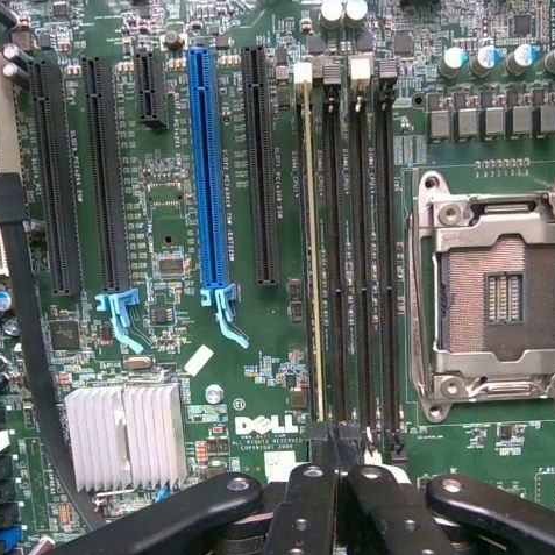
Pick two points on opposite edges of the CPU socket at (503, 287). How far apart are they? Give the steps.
True size ≈ 8.3 cm
Endpoints: (502, 194), (505, 399)
Size in pixels = sqrt((505 - 502)^2 + (399 - 194)^2) = 205 px
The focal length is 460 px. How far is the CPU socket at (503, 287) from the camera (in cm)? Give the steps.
Distance from the camera = focal length * true size / size in pixels = 460 * 8.3 / 205 = 18.6 cm
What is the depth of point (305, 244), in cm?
18.5
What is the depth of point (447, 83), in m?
0.179
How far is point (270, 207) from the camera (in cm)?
18.1
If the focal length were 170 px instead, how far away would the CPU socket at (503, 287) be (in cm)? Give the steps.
Distance from the camera = focal length * true size / size in pixels = 170 * 8.3 / 205 = 6.9 cm
